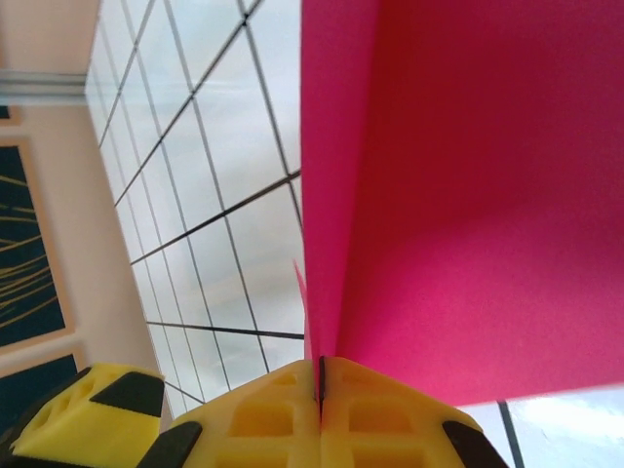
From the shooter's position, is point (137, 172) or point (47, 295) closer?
point (137, 172)

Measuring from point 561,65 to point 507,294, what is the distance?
0.245ft

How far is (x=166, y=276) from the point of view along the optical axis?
1.601 ft

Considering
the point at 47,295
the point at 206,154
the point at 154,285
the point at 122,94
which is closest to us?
the point at 206,154

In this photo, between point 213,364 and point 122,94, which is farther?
point 122,94

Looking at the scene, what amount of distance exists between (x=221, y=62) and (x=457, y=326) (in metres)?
0.227

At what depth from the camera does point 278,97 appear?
222 millimetres

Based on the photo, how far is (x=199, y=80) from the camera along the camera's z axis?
0.298 meters

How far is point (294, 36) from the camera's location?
19.9cm

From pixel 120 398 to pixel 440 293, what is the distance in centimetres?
13.8

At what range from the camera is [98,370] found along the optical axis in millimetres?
168

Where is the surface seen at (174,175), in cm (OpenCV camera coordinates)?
(-13.8, -6.3, 38.6)

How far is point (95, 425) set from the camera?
0.524 ft

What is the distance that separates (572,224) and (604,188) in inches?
0.52

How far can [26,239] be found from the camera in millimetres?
606

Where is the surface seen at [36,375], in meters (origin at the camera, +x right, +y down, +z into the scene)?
(-0.421, 0.211, 0.583)

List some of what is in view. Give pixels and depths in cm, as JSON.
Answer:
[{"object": "paper", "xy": [469, 195], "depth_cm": 13.9}]

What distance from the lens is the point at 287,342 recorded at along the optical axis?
0.277 m
